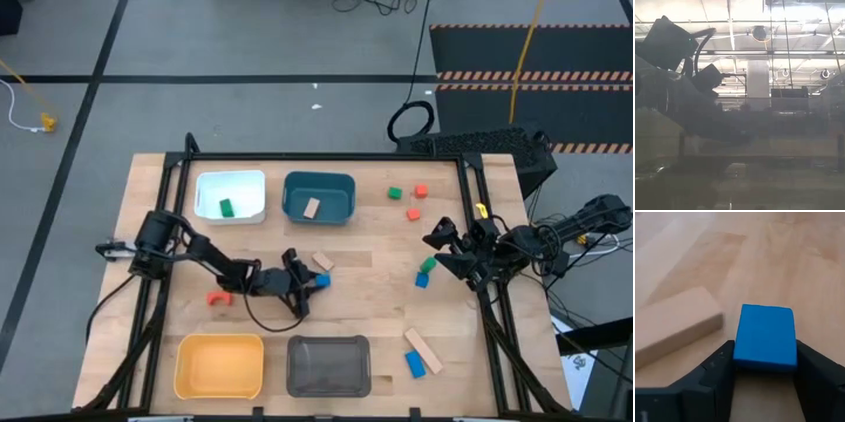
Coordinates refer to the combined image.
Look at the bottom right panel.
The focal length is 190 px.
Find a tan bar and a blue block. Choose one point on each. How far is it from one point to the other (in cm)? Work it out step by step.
Tan bar: pixel (665, 335), depth ≈ 10.1 cm
Blue block: pixel (764, 335), depth ≈ 9.1 cm
Gap in the image plane ≈ 5.2 cm
Depth gap = 10.1 - 9.1 = 1.0 cm
Total distance = √(gap in the image plane² + depth gap²) = √(5.2² + 1.0²) = 5.3 cm
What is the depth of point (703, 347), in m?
0.11
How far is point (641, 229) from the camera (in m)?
0.21
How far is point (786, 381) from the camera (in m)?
0.10
